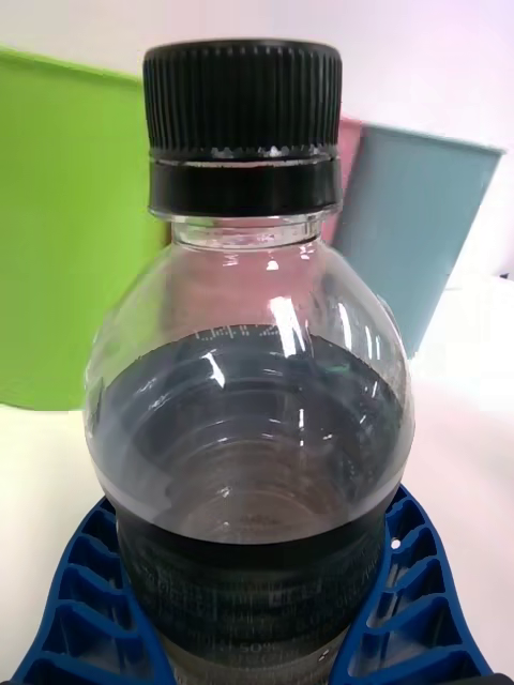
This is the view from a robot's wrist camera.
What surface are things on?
They are on a plain white surface, like a tabletop.
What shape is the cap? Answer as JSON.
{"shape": "cylinder"}
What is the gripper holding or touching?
A clear plastic bottle
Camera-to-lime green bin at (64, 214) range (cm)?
24.1
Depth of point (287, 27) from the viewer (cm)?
40.6
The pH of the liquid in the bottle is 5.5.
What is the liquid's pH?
The liquid's pH is 5.5.
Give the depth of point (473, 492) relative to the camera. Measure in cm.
29.8
